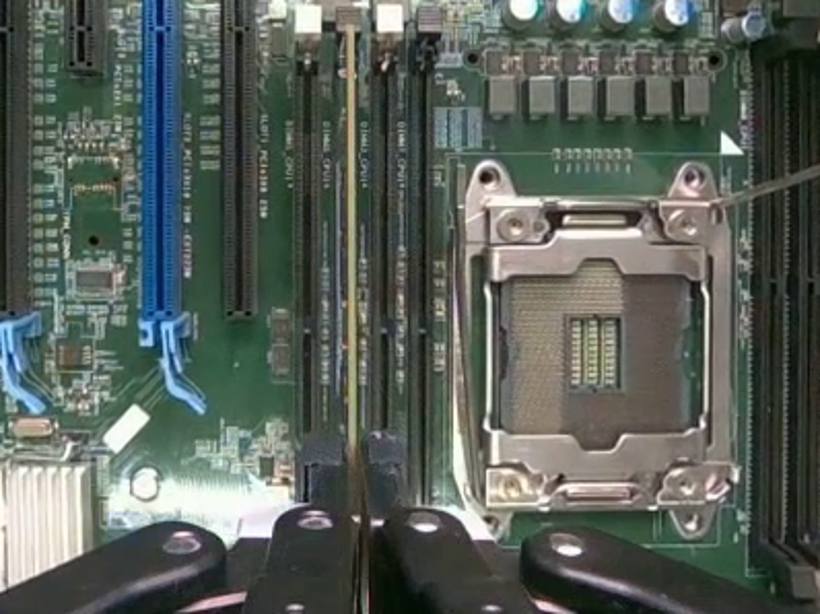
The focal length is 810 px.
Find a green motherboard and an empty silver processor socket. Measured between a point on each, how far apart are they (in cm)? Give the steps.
Green motherboard: pixel (91, 242), depth: about 21.9 cm
Empty silver processor socket: pixel (596, 351), depth: about 21.9 cm
Gap in the image plane: about 14.0 cm
Depth gap = 21.9 - 21.9 = 0.0 cm
Total distance = sqrt(gap in the image plane^2 + depth gap^2) = sqrt(14.0^2 + 0.0^2) = 14.0 cm
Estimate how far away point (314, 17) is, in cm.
20.1
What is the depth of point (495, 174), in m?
0.220
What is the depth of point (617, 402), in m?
0.218
